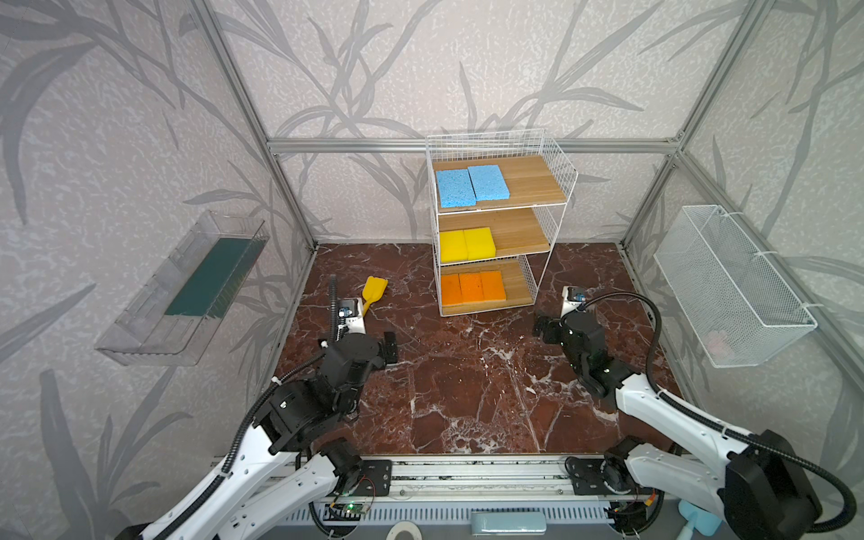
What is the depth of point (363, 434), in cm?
81.8
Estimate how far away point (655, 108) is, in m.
0.91
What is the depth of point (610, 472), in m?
0.67
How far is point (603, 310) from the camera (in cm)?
105.0
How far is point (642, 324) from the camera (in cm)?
102.1
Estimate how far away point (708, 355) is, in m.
0.74
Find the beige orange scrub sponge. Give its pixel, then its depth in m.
(456, 288), 1.068 m
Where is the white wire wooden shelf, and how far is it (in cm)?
(499, 199), 74.4 cm
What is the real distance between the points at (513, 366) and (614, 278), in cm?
49.8
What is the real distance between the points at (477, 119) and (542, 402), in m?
0.79
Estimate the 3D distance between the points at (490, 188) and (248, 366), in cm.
80.9
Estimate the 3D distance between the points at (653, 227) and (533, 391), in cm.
71.7
